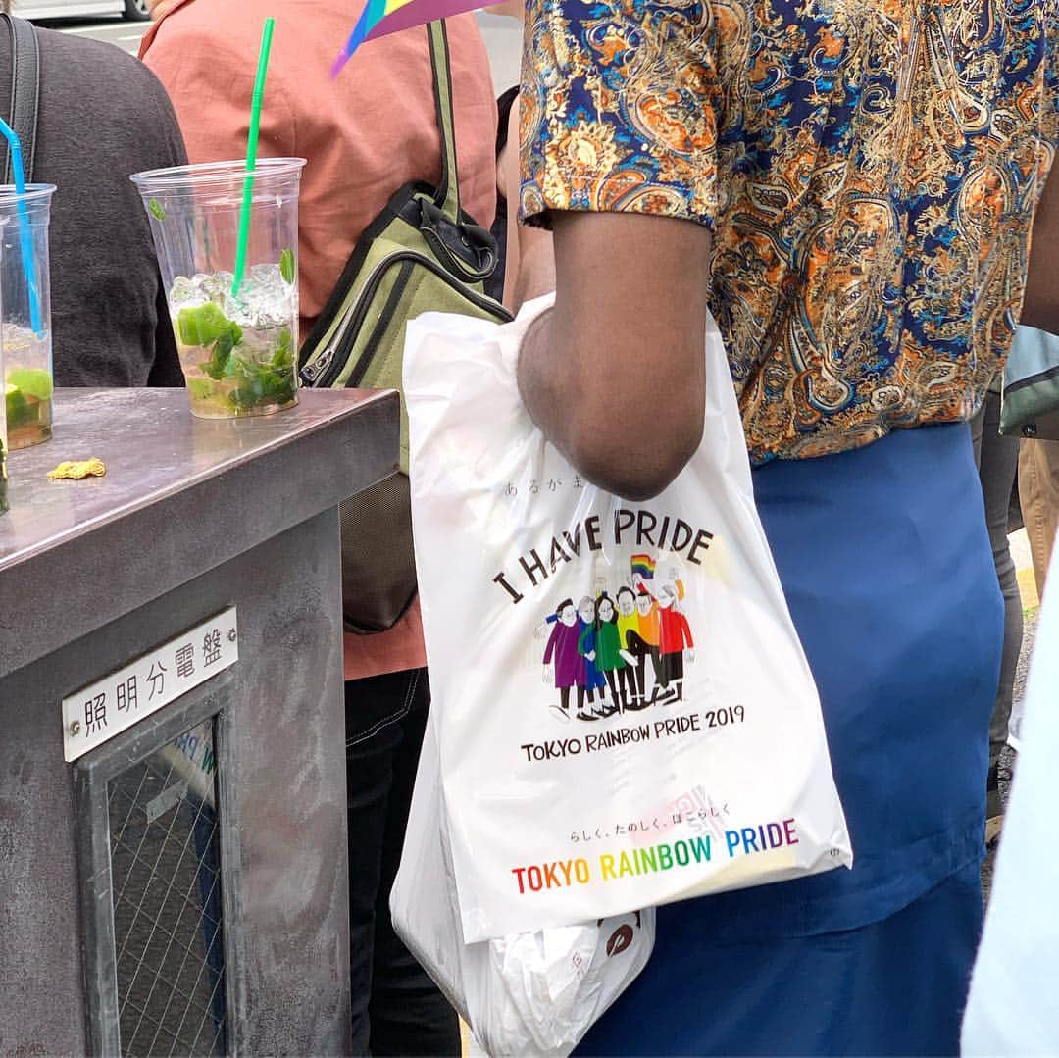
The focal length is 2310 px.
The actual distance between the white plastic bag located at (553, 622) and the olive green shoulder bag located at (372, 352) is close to 43 cm.
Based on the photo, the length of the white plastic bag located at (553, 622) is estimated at 36 cm.
